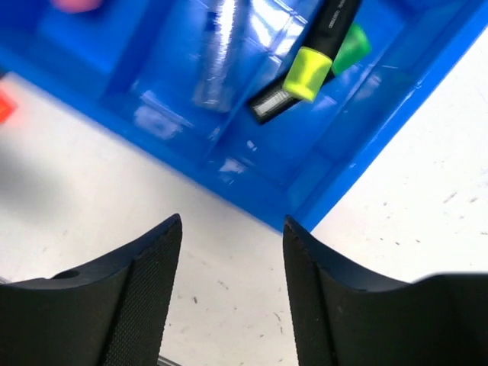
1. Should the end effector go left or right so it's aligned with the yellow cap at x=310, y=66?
Right, as far as I can tell.
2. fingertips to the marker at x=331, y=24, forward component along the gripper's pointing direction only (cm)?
13.6 cm ahead.
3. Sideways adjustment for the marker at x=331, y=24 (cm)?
6.6 cm right, more or less.
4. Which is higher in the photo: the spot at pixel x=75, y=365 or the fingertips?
In the photo, the fingertips appear higher than the spot at pixel x=75, y=365.
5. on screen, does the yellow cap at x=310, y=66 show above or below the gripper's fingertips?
The yellow cap at x=310, y=66 appears above the gripper's fingertips in the image.
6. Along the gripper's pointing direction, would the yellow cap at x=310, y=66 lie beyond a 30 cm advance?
no
